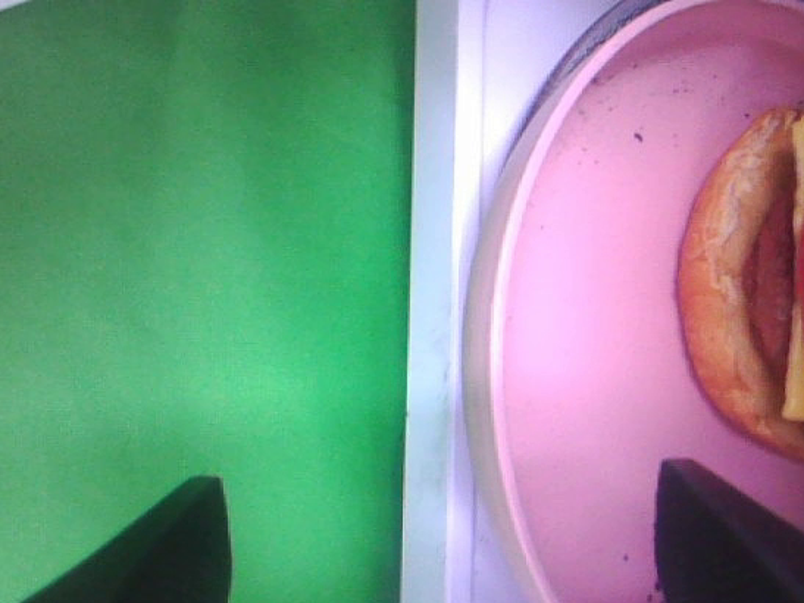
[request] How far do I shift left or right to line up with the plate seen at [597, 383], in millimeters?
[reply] 50mm right
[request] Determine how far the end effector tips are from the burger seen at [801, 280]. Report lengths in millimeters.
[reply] about 136mm
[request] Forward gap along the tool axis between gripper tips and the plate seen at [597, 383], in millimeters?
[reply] about 97mm
